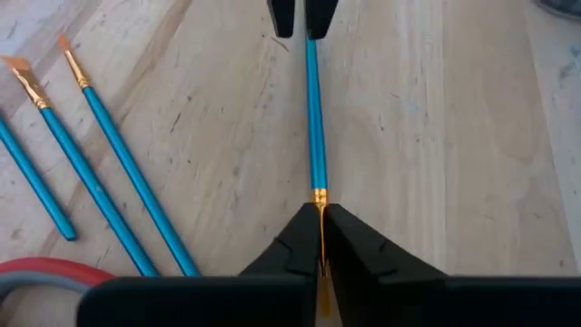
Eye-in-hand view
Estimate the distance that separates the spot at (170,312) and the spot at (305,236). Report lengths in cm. about 4.5 centimetres
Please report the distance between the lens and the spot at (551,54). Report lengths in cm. about 15.1 centimetres
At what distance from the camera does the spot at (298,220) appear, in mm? about 89 millimetres
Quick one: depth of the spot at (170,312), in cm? about 3.6 centimetres
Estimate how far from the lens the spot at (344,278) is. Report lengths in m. about 0.078 metres
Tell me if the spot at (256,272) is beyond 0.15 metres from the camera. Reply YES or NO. NO
